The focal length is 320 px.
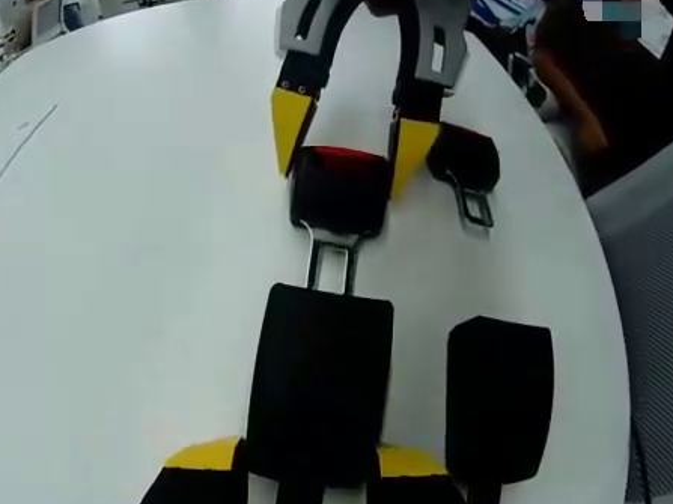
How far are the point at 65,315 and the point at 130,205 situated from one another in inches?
3.16

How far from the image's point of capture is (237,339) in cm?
14.2

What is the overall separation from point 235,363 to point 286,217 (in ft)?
0.285

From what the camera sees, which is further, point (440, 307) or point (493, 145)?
point (493, 145)

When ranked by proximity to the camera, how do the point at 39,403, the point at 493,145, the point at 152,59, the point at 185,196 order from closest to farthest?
1. the point at 39,403
2. the point at 185,196
3. the point at 493,145
4. the point at 152,59

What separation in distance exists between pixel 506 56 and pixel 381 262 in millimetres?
1610

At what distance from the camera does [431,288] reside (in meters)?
0.174

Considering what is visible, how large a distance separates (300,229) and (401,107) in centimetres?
9.0

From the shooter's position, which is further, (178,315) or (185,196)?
(185,196)

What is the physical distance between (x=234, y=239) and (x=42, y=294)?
0.129 meters

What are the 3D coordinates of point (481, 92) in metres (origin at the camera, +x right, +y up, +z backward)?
(0.178, 0.196, -0.323)

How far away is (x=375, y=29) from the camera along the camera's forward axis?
0.379 m

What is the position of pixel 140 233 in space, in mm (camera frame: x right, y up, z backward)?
(-114, 13, -161)

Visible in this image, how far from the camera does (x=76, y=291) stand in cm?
13.6

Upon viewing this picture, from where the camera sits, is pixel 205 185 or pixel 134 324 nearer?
pixel 134 324

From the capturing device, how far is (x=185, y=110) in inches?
8.78

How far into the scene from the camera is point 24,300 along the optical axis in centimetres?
12.5

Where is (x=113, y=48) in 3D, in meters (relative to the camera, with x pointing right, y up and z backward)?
(-0.296, 0.303, -0.298)

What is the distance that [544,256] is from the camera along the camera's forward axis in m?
0.207

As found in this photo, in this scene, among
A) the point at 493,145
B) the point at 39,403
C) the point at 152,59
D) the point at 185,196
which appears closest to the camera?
the point at 39,403

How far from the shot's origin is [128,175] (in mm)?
182

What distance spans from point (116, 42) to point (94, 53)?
0.122ft

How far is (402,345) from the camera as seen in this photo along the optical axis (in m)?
0.155
